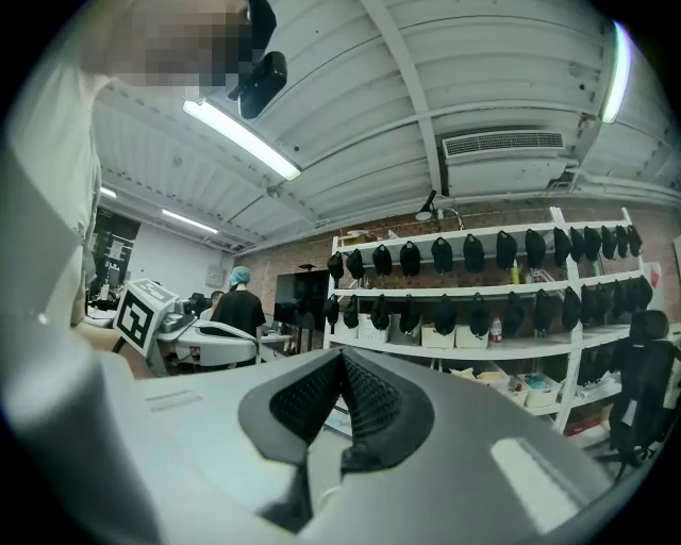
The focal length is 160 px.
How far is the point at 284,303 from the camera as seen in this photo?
220.1 centimetres

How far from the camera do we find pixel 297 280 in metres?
2.128

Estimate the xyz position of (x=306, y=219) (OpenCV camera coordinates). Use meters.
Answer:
(-0.616, -0.863, 2.590)

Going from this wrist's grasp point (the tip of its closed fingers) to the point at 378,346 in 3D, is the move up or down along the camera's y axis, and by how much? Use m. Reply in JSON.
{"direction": "down", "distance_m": 0.530}

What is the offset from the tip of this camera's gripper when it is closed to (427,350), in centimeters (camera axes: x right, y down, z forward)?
(58.1, 49.4, 85.9)

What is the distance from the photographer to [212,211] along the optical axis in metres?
2.717

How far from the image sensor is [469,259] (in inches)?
35.39

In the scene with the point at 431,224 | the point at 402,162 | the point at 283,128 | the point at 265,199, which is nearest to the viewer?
the point at 283,128

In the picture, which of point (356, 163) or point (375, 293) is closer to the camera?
point (375, 293)

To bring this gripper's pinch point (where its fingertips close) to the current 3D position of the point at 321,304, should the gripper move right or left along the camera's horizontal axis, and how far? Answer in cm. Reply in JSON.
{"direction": "left", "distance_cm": 23.8}

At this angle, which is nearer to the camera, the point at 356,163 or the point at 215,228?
the point at 356,163

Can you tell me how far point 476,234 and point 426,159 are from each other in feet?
3.599

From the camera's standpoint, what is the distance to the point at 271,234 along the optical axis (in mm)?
3790

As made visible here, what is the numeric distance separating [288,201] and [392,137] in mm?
1636

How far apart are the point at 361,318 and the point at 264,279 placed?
2999 millimetres

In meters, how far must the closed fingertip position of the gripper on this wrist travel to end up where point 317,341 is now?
2.365

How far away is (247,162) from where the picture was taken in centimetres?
162.8

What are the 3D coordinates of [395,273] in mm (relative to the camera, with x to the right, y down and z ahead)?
(611, 22, 1849)

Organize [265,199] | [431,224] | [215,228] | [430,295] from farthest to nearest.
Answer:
[215,228] > [265,199] > [431,224] > [430,295]

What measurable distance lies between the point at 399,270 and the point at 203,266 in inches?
217.44

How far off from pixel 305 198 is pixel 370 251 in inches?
61.71

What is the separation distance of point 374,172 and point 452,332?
185.8cm

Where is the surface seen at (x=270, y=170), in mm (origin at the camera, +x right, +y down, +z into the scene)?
(-959, -1322, 1808)

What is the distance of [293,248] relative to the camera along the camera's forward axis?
3150mm

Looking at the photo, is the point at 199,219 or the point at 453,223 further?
the point at 199,219

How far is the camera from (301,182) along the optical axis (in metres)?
2.011

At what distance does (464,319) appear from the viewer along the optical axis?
132.7 cm
